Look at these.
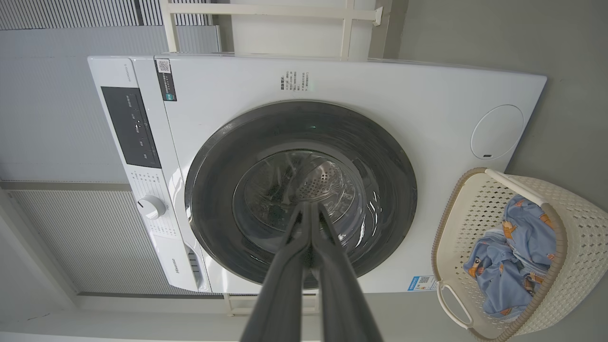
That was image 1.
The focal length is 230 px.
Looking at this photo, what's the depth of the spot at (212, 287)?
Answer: 62.7 cm
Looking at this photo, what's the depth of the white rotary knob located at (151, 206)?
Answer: 48.8 cm
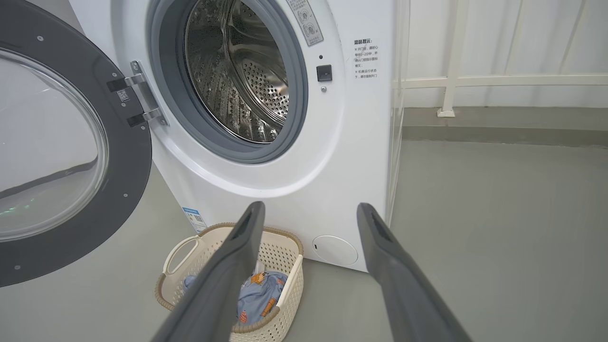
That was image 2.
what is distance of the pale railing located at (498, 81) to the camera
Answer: 93.8 cm
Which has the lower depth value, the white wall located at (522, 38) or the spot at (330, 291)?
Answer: The spot at (330, 291)
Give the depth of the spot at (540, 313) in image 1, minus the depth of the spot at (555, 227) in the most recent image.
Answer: -24.5 cm
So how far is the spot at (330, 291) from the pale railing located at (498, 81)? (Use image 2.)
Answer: 106.8 cm
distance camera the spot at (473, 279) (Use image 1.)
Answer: 49.1 cm
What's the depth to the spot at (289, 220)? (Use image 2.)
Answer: 52.5 cm
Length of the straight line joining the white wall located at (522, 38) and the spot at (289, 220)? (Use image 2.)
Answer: 113.2 cm
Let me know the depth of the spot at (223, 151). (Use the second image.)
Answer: 51.1 cm
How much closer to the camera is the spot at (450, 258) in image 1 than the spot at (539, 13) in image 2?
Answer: 27.2 cm
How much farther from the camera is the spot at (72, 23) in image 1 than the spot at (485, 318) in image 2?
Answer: 59.8 cm
